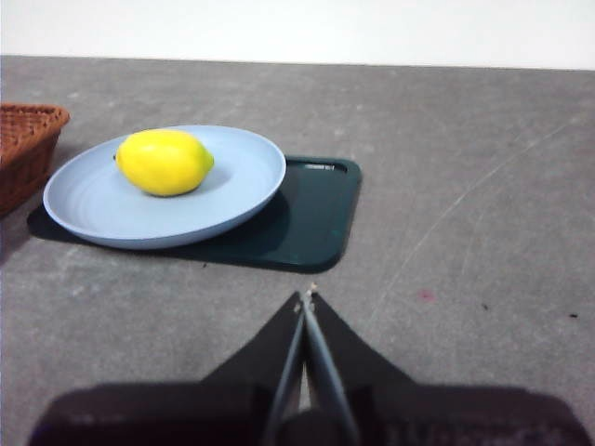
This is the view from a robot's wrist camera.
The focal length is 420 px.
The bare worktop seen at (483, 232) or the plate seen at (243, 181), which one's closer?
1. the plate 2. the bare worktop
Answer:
2.
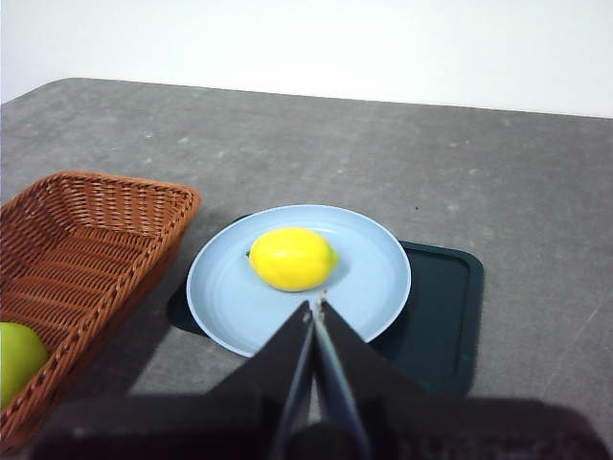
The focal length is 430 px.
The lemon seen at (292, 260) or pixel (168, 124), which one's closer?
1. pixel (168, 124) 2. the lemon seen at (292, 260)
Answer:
2.
